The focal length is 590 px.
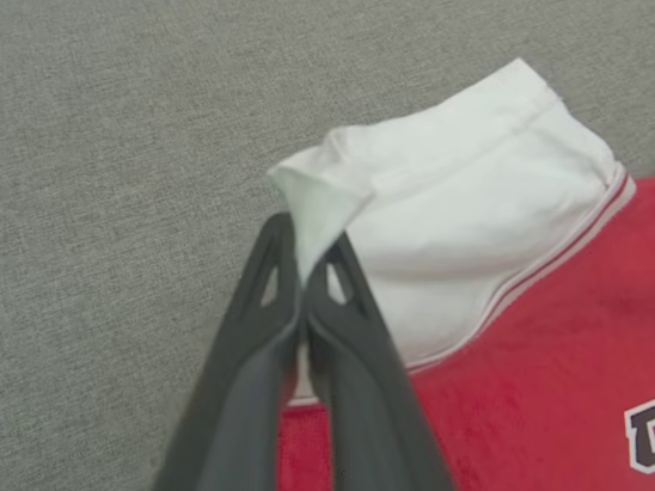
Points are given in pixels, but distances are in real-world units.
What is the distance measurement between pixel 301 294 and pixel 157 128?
0.599ft

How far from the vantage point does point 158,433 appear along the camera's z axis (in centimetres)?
19.9

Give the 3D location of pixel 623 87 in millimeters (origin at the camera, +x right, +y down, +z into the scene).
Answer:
(147, -79, 295)

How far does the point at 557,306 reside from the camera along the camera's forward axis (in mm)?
239

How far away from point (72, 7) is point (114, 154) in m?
0.10

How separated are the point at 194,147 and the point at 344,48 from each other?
0.09 meters

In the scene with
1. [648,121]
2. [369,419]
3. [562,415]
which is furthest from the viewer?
[648,121]

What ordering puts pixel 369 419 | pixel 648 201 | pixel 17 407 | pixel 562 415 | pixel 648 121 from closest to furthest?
pixel 369 419
pixel 17 407
pixel 562 415
pixel 648 201
pixel 648 121

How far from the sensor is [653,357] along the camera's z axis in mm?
238

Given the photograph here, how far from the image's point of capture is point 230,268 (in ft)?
0.73

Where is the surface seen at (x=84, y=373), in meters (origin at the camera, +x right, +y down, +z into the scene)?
(-0.085, 0.045, 0.201)

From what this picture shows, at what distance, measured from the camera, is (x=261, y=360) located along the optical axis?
0.248 feet

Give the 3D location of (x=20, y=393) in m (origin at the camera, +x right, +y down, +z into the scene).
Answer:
(-0.105, 0.051, 0.196)

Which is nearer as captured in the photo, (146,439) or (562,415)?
(146,439)

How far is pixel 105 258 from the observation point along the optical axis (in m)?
0.22

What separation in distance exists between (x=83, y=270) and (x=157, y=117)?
76mm

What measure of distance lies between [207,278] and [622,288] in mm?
166

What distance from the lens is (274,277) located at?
101 millimetres

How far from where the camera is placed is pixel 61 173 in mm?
229

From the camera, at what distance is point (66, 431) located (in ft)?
0.64

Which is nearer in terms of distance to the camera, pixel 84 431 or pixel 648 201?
pixel 84 431

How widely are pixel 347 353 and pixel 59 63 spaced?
24.0cm

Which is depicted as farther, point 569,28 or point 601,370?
point 569,28
